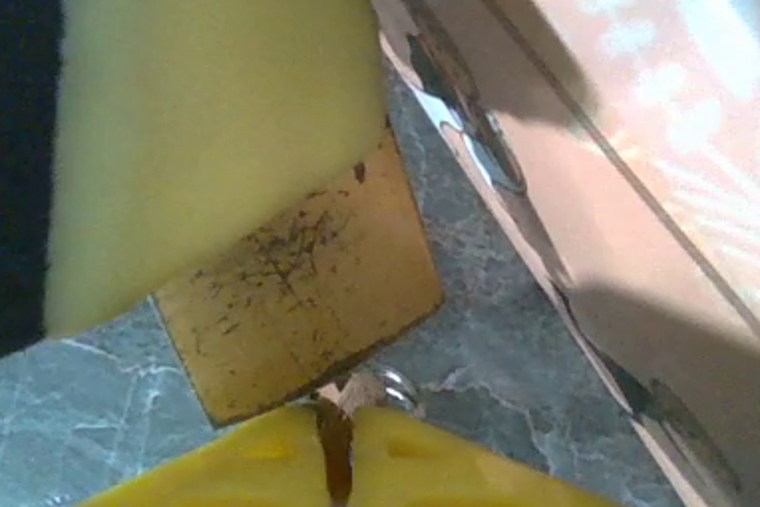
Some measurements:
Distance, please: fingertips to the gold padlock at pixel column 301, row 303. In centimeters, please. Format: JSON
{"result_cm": 2.5}
